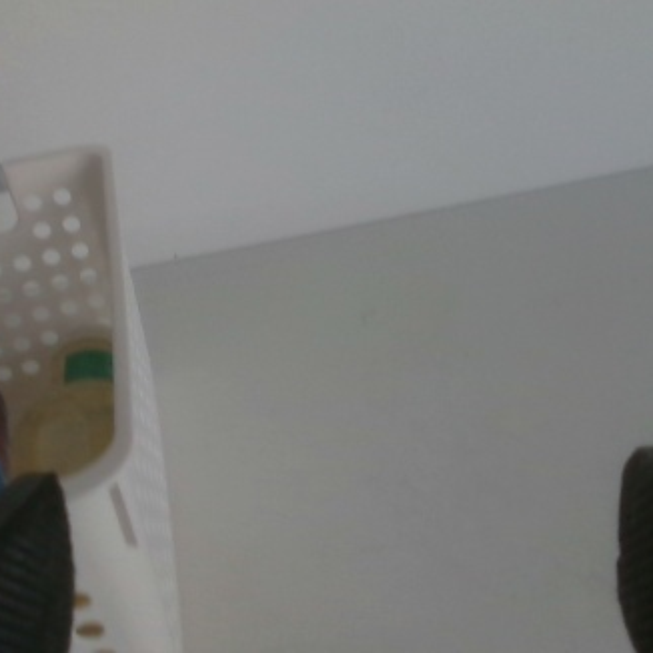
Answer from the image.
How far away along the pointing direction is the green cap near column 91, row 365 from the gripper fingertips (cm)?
31.1
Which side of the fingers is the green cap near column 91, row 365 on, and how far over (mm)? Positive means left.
121
